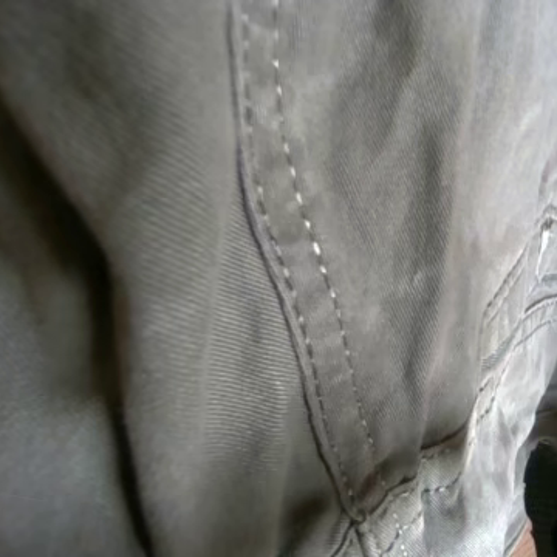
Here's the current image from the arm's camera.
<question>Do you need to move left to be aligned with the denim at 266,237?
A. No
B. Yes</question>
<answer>B.</answer>
